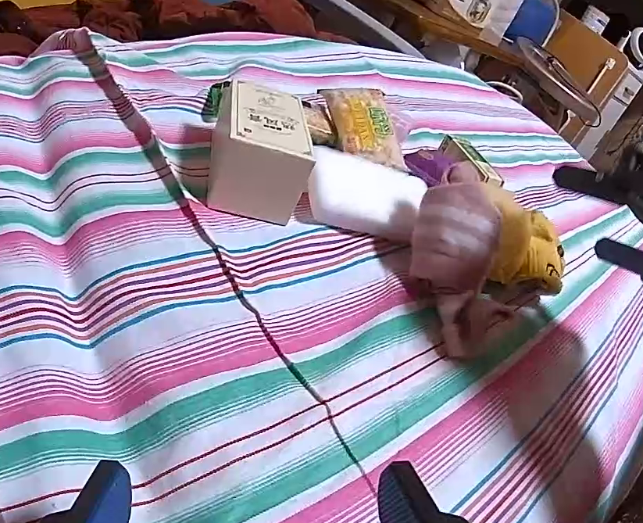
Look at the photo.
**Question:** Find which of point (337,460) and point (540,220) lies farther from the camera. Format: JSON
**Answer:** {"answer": "point (540,220)"}

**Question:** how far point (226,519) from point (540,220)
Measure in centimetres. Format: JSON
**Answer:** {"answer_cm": 30.4}

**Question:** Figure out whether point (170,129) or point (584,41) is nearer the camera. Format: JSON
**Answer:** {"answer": "point (170,129)"}

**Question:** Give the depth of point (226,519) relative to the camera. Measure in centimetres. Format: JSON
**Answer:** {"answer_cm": 16.2}

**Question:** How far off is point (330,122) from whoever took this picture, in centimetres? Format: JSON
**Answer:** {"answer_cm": 40.7}

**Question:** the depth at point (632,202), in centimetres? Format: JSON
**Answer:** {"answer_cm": 23.0}

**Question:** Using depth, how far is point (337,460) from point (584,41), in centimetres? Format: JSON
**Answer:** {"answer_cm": 243.8}

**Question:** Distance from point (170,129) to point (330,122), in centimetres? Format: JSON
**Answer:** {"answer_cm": 14.2}

